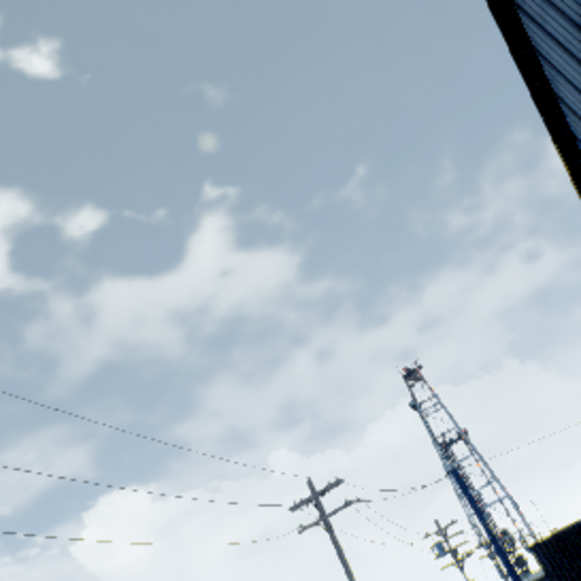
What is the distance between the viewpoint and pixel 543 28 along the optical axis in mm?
15942

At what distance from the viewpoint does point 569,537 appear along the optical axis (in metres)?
38.7

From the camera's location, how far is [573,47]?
1514cm

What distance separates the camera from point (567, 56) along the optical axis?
621 inches

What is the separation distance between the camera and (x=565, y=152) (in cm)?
1982

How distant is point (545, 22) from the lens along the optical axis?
1560cm

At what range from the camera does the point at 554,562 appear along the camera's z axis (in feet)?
127

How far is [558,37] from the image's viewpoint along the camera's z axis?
1550cm
